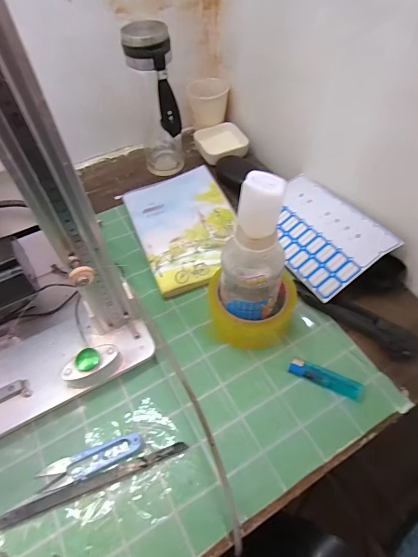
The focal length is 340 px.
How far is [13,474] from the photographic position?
33.2 cm

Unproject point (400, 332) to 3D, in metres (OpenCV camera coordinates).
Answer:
(0.215, 0.060, 0.384)

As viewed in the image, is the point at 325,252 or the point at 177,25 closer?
the point at 325,252

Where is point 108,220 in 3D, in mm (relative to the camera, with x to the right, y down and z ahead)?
(-156, -90, 533)

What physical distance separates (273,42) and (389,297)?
376 millimetres

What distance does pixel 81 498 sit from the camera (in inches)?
12.46

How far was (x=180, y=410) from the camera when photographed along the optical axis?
0.363 m

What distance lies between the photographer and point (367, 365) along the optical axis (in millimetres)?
378

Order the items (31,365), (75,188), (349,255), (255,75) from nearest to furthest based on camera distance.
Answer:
(75,188) → (31,365) → (349,255) → (255,75)

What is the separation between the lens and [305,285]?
16.99 inches

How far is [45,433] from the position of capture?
1.155ft

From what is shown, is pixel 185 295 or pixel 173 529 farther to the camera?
pixel 185 295

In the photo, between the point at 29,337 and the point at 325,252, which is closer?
the point at 29,337

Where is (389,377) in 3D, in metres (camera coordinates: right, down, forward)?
(0.195, 0.107, 0.372)

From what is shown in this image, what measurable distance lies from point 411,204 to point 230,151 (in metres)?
0.303

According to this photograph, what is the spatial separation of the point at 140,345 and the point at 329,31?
1.362 feet

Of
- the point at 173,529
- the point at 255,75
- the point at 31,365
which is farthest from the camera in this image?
the point at 255,75

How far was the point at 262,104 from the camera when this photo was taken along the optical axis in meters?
0.544

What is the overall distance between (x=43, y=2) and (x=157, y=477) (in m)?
0.568

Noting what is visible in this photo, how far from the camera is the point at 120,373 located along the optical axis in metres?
0.372

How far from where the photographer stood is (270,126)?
0.552 m

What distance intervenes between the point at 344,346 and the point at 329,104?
11.76 inches

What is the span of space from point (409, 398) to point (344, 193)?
0.266m
